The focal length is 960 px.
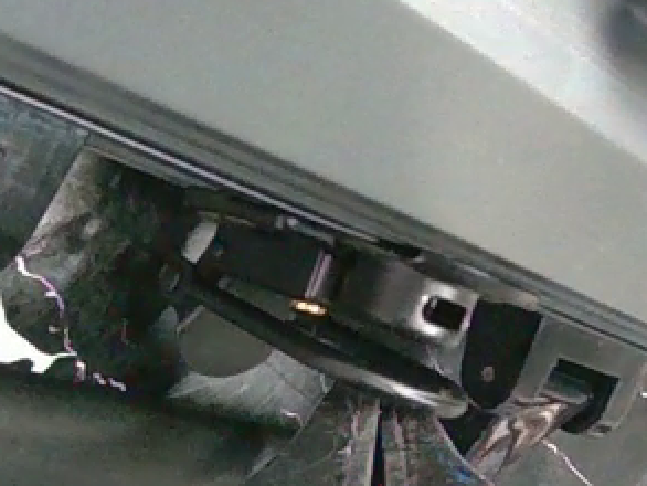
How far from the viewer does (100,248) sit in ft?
0.522

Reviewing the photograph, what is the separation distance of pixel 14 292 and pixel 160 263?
2.5cm

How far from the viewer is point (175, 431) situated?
0.489 feet

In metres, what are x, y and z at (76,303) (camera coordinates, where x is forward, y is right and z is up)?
(0.158, -0.040, -0.010)

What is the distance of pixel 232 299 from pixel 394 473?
0.149ft

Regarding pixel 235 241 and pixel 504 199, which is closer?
pixel 504 199

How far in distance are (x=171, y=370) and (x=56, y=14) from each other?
120 mm

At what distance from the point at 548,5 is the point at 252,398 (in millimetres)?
126

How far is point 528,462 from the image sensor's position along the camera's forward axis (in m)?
0.236

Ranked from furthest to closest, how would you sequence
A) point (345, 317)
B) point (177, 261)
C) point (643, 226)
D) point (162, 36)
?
point (177, 261)
point (345, 317)
point (643, 226)
point (162, 36)

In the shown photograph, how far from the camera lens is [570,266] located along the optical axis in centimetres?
8.8

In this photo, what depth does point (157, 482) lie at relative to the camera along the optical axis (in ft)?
0.484

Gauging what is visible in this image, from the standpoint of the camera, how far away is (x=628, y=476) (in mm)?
265

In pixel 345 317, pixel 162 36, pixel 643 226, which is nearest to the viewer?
pixel 162 36

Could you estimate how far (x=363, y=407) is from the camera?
4.88 inches

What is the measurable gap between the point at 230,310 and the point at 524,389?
56 mm

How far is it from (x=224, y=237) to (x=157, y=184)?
2.6cm

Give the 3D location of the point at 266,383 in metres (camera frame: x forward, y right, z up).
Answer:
(0.183, -0.011, -0.027)

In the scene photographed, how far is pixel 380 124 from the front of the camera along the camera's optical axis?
0.069m

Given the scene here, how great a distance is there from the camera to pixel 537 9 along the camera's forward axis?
6.8 centimetres

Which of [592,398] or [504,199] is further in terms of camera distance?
[592,398]

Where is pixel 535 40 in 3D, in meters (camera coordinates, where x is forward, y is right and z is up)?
(0.069, 0.015, 0.015)

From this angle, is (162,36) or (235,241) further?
(235,241)
